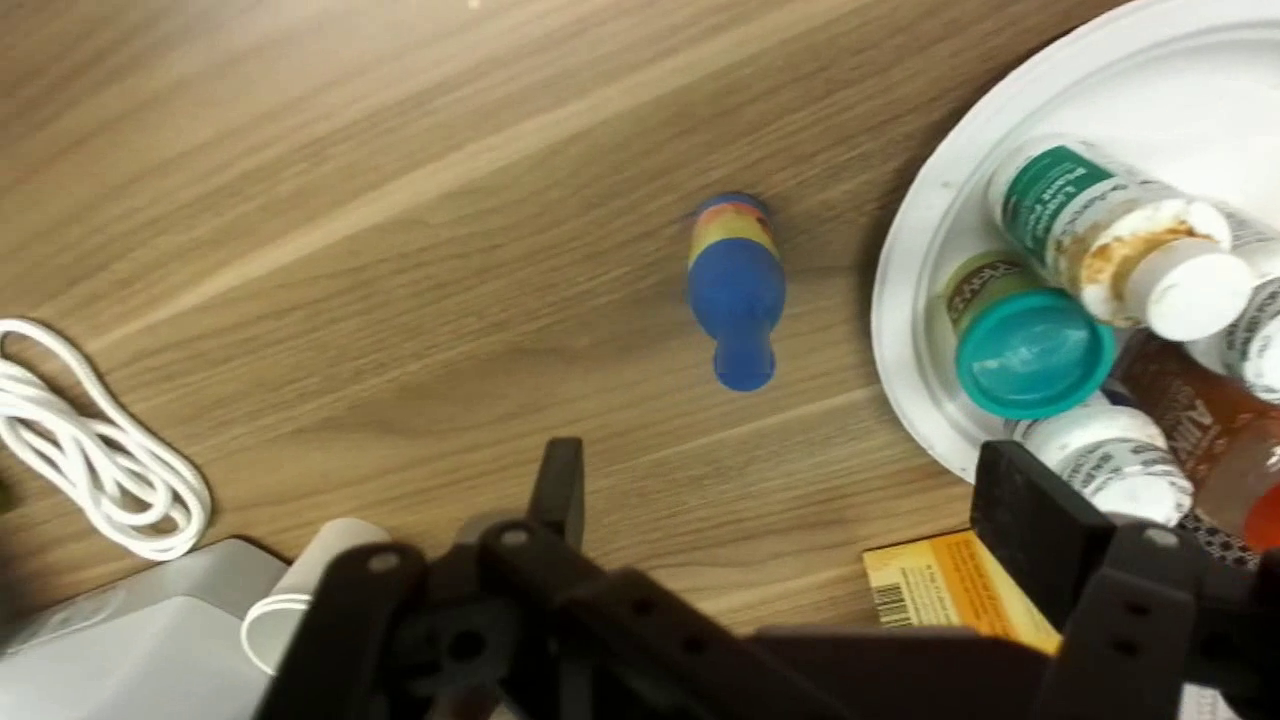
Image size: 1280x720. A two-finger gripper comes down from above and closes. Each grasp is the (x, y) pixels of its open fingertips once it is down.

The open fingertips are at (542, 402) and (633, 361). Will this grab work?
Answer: No

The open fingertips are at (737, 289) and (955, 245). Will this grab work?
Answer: No

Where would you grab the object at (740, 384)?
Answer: [[643, 353], [835, 271]]

